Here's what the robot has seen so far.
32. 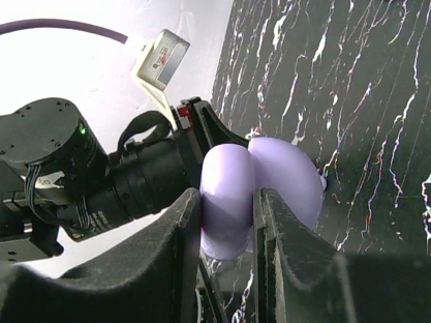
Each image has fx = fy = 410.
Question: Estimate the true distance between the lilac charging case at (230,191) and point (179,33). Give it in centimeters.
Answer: The distance separating the lilac charging case at (230,191) and point (179,33) is roughly 65.6 cm.

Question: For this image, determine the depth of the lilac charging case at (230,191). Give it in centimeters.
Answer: The estimated depth of the lilac charging case at (230,191) from the camera is 14.2 cm.

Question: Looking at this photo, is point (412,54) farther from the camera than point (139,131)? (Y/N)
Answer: N

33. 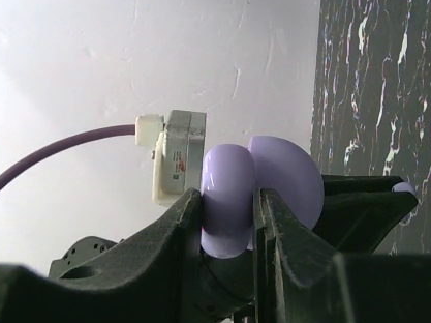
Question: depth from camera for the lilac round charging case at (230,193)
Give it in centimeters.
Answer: The lilac round charging case at (230,193) appears at a camera distance of 14.3 cm.

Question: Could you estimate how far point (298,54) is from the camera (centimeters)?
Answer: The distance between the lens and point (298,54) is 73.0 cm.

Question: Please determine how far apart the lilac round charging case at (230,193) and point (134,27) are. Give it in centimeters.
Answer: The lilac round charging case at (230,193) and point (134,27) sit about 65.9 cm from each other.

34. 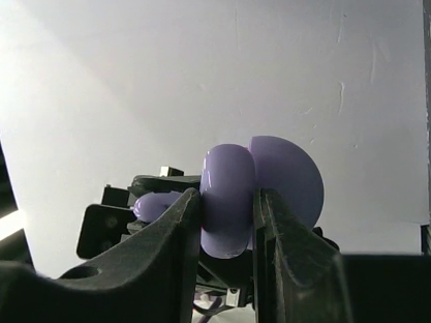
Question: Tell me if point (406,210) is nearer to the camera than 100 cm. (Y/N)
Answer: Y

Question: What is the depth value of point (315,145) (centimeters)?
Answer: The camera sees point (315,145) at a depth of 77.2 cm.

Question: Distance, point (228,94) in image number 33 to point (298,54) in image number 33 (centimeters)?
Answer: In the real scene, point (228,94) in image number 33 and point (298,54) in image number 33 are separated by 15.0 cm, point to point.

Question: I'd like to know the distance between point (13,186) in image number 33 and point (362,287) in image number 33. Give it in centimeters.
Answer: The actual distance between point (13,186) in image number 33 and point (362,287) in image number 33 is close to 89.8 cm.

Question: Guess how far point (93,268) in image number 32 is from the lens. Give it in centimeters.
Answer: Looking through the camera, point (93,268) in image number 32 is about 7.7 cm away.

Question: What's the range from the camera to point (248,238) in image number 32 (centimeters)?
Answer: Measured from the camera, point (248,238) in image number 32 is 15.1 cm away.

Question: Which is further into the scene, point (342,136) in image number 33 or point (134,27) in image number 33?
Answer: Of point (342,136) in image number 33 and point (134,27) in image number 33, the camera is farther from point (134,27) in image number 33.

